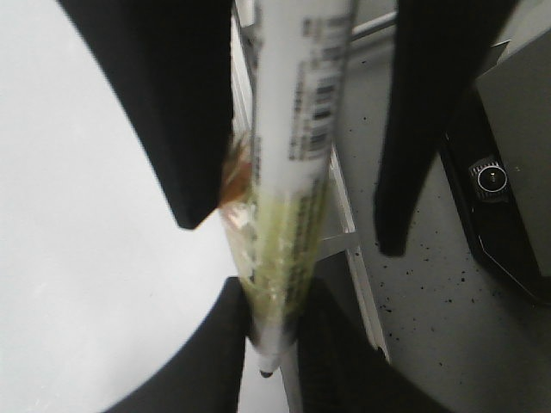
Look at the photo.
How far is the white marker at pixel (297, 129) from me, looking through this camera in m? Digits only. 0.083
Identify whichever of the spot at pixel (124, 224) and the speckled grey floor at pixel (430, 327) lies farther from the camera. speckled grey floor at pixel (430, 327)
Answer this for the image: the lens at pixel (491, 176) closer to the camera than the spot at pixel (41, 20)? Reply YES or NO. NO
